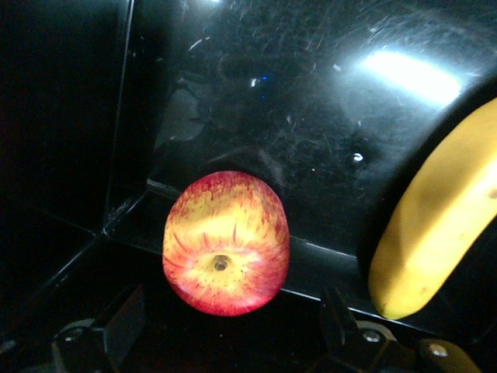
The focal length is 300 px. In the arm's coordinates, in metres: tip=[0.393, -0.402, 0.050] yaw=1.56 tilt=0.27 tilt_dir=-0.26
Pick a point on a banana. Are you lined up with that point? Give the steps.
Banana: pixel (443, 218)
Going straight down, the gripper lands at: (232, 303)
Offset right in the image ≈ 0.112 m
Offset up in the image ≈ 0.045 m
Image right, in the arm's axes = (cos(yaw), sin(yaw)) = (cos(1.56), sin(1.56)) = (0.011, 1.000)
Image up, in the arm's axes = (-sin(yaw), cos(yaw)) = (-1.000, 0.011)
Move = offset right × image right + offset up × image up = 0.112 × (0.011, 1.000) + 0.045 × (-1.000, 0.011) = (-0.044, 0.112) m
Goal = tip + move = (0.393, -0.402) + (-0.044, 0.112) = (0.349, -0.290) m
Distance to move = √((-0.044)² + 0.112²) = 0.120 m
Lined up (within 0.02 m)? 0.120 ≥ 0.02, so no
